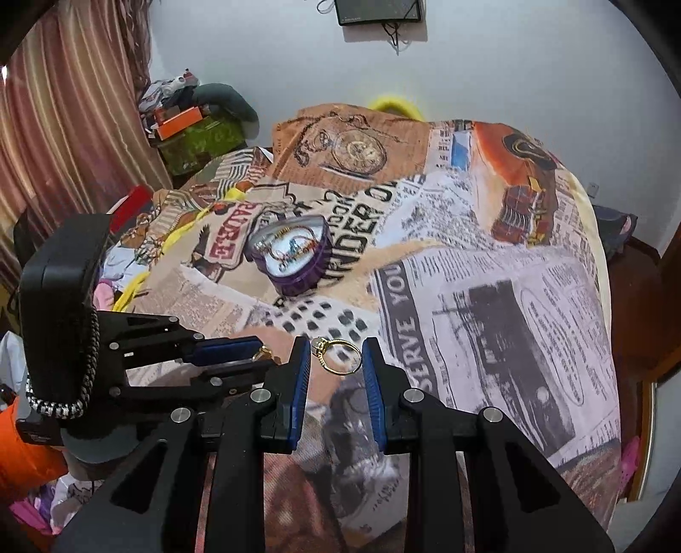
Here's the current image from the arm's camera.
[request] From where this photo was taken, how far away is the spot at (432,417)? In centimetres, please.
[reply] Roughly 6.7 centimetres from the viewpoint.
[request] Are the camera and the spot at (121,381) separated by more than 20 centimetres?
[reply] No.
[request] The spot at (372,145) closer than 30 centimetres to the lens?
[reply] No.
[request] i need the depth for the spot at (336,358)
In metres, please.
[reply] Roughly 0.191 metres.
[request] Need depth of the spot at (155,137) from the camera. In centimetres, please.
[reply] Roughly 123.2 centimetres from the viewpoint.
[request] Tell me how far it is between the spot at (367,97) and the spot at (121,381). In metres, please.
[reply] I'd say 1.502 metres.
